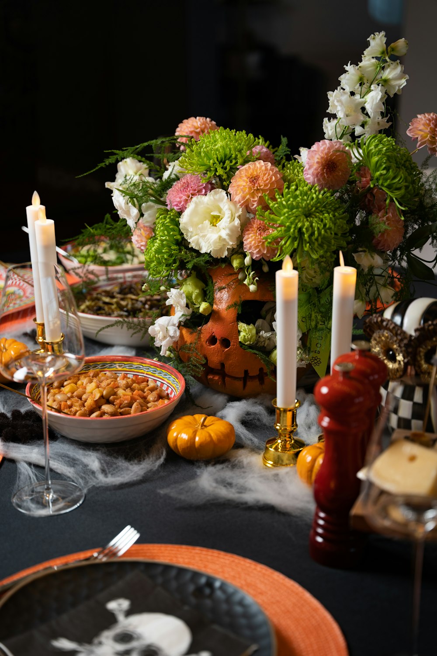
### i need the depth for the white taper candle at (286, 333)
The camera is separated from the white taper candle at (286, 333) by 130 cm.

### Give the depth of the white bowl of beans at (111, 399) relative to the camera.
The estimated depth of the white bowl of beans at (111, 399) from the camera is 142 cm.

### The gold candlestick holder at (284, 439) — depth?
The gold candlestick holder at (284, 439) sits 135 cm from the camera.

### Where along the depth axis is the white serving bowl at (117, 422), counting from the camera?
From where the picture was taken, the white serving bowl at (117, 422) is about 136 cm away.

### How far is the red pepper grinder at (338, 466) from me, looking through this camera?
The red pepper grinder at (338, 466) sits 117 cm from the camera.

